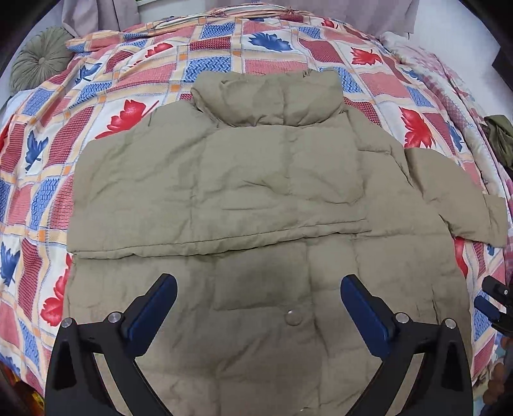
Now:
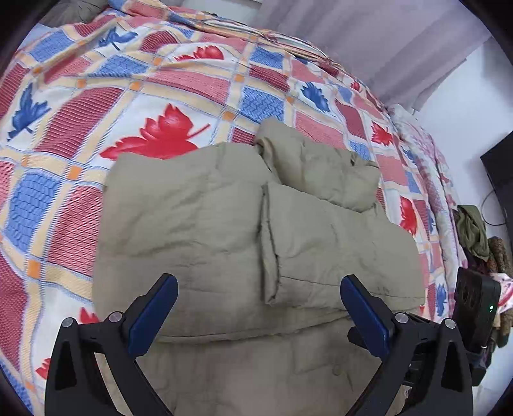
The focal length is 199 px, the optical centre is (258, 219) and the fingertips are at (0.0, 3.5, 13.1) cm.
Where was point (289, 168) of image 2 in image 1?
[213, 101]
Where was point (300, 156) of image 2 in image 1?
[219, 86]
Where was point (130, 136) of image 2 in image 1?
[101, 133]
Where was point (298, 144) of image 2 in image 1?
[220, 79]
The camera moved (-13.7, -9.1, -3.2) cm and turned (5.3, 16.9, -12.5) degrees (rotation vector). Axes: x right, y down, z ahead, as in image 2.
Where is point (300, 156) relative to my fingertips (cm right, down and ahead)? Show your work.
In image 1: (219, 86)
Lens distortion: large, but it mostly cancels out here
Without the rotation = (219, 86) rotated by (-5.3, -16.9, 12.5) degrees = (187, 90)
Parallax in x = 187 - 300 = -113 px
Pixels from centre = 187 - 258 = -71 px
Depth = (focal length × move right - pixels from centre × move ahead) / parallax = (199 × (-13.7) - (-71) × (-3.2)) / (-113) = (-2726.3 - 227.2) / (-113) = -2953.5 / (-113) = 26.1 cm
Right of the camera ≈ 5.9 cm
Down from the camera ≈ -8.6 cm
From the fingertips = (right, down, depth) - fingertips = (5.9, -8.6, 26.1) - (0.0, 3.5, 13.1) = (5.9, -12.1, 13.0) cm
If I closed now, would that point be between the fingertips? no
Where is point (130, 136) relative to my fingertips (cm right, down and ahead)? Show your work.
In image 1: (101, 133)
Lens distortion: too large to triangulate
Depth by eye ≈ 21.2 cm
Right of the camera ≈ -17.4 cm
Down from the camera ≈ -11.3 cm
From the fingertips = (right, down, depth) - fingertips = (-17.4, -11.3, 21.2) - (0.0, 3.5, 13.1) = (-17.4, -14.8, 8.1) cm
If I closed now, would that point be between the fingertips? no
